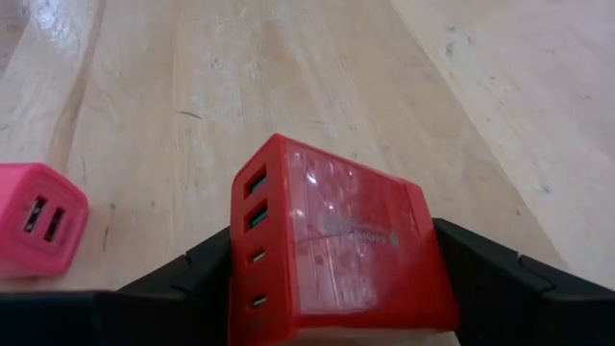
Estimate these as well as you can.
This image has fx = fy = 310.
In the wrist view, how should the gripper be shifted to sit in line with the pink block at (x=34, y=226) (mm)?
left by 97; up by 7
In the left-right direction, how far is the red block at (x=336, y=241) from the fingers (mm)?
left by 4
